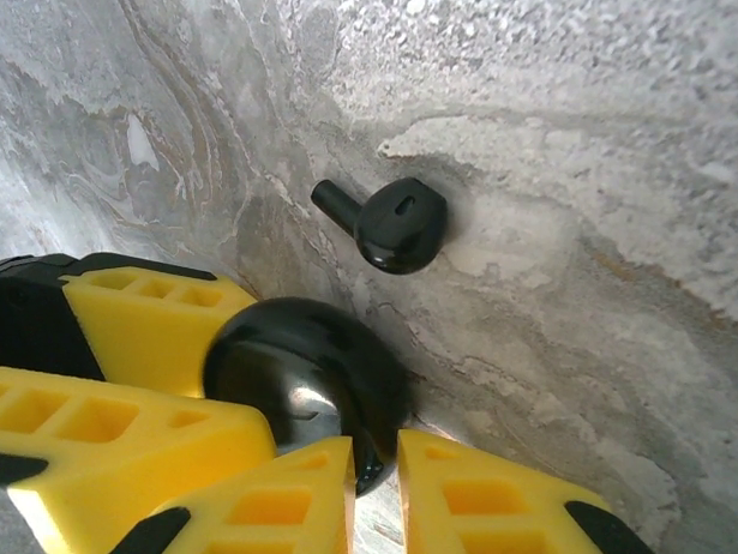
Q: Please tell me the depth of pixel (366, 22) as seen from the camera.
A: 3.1 inches.
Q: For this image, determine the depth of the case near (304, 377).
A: 3.7 inches.
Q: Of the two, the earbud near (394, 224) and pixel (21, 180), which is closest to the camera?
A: The earbud near (394, 224).
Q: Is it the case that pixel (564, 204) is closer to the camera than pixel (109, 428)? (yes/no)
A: Yes.
